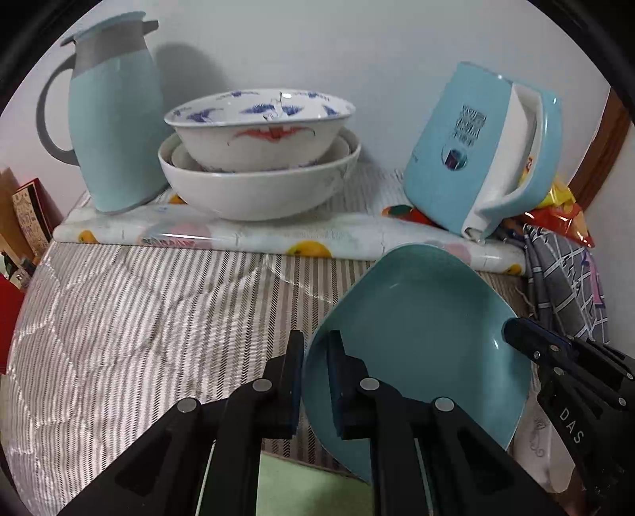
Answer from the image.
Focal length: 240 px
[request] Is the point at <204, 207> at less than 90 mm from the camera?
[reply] no
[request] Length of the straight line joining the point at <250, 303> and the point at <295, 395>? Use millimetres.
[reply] 113 mm
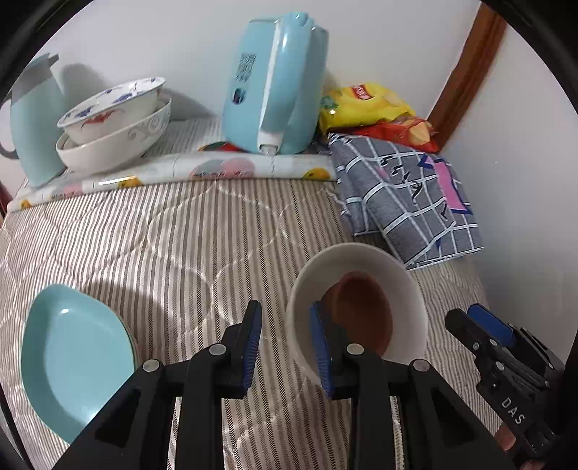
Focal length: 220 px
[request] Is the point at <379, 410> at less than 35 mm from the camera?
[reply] no
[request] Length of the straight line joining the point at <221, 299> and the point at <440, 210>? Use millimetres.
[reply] 324 mm
